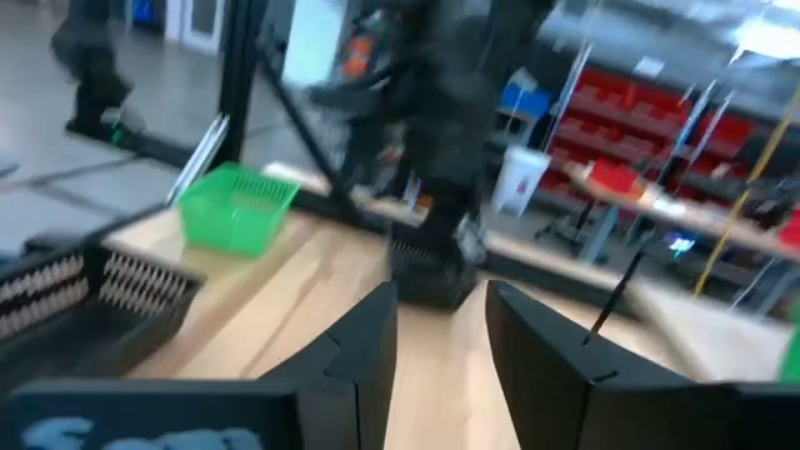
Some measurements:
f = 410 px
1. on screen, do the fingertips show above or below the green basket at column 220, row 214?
Below.
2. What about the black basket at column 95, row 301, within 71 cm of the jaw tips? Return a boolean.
True
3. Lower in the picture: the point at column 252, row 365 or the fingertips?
The point at column 252, row 365.
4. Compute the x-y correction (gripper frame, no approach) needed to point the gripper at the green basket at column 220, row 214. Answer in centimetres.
21.7 cm to the left, 9.2 cm down.
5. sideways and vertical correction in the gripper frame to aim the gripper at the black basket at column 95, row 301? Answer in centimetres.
27.6 cm to the left, 12.6 cm down.
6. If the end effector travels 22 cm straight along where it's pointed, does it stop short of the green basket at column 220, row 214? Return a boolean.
True
